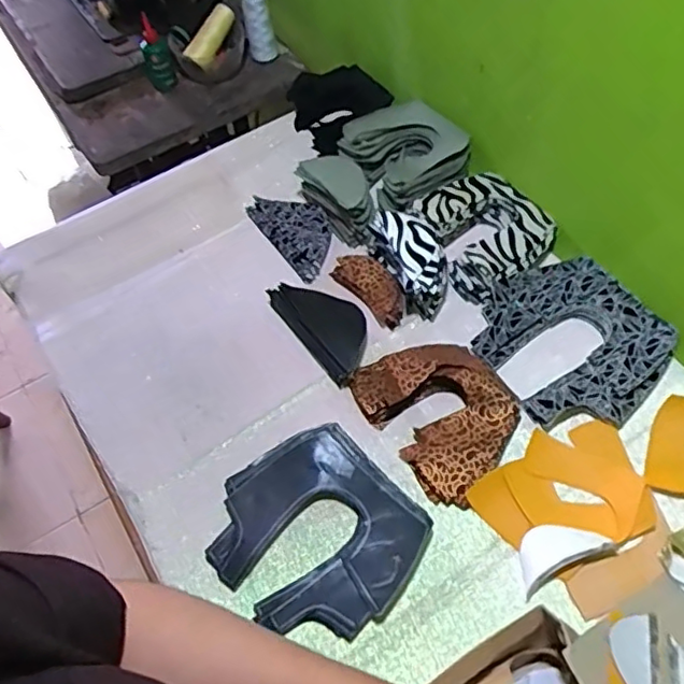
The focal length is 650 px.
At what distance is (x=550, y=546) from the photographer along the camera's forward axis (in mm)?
619

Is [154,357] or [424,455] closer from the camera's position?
[424,455]

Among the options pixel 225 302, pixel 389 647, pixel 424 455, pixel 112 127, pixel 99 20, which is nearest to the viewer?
pixel 389 647

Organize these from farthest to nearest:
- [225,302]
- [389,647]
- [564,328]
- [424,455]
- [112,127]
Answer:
1. [112,127]
2. [225,302]
3. [564,328]
4. [424,455]
5. [389,647]

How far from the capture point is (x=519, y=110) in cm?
77.2

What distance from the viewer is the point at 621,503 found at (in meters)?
0.638

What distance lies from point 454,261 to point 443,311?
0.213 feet

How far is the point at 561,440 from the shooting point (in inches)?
26.98

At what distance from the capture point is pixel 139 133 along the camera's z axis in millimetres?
1044

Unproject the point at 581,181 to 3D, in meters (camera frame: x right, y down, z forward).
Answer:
(0.275, -0.185, 0.741)

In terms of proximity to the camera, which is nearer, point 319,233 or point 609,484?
point 609,484

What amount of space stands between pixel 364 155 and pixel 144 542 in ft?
1.904

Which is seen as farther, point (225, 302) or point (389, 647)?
point (225, 302)

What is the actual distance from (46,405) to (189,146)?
96.6cm

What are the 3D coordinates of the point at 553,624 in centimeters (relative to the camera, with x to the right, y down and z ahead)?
(16.5, 22.0, 50.3)

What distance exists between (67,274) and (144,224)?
125mm

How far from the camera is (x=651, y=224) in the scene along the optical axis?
68.7 cm

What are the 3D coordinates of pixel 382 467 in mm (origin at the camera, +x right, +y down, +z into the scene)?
(42, 132, 677)

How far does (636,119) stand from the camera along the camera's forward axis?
0.637 metres

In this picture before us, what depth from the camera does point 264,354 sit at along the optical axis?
79.0 cm

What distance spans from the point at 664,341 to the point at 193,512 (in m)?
0.537

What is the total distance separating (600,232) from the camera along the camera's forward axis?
75.4 centimetres

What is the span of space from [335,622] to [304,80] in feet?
2.565
